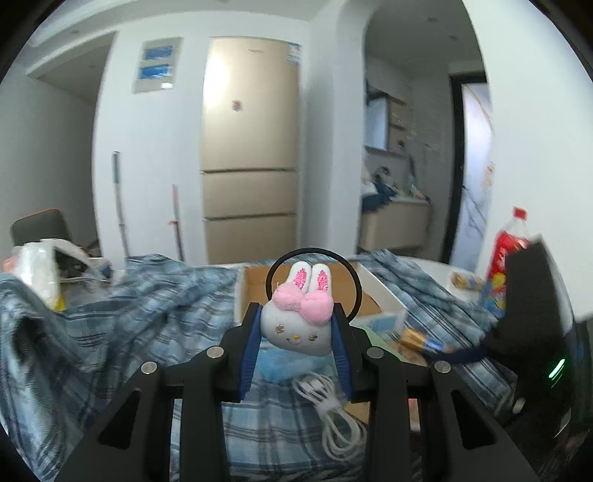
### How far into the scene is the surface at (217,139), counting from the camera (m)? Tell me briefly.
From the lens, the surface at (217,139) is about 1.007 metres away.

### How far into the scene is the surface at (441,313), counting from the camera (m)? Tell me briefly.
From the lens, the surface at (441,313) is about 0.335 metres away.

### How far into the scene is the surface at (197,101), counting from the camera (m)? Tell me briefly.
From the lens, the surface at (197,101) is about 1.268 metres away.

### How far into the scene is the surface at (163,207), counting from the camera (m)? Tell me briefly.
From the lens, the surface at (163,207) is about 1.440 metres away.

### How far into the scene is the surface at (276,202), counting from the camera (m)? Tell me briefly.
From the lens, the surface at (276,202) is about 1.231 metres away.

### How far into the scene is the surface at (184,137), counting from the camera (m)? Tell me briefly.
From the lens, the surface at (184,137) is about 1.332 metres away.

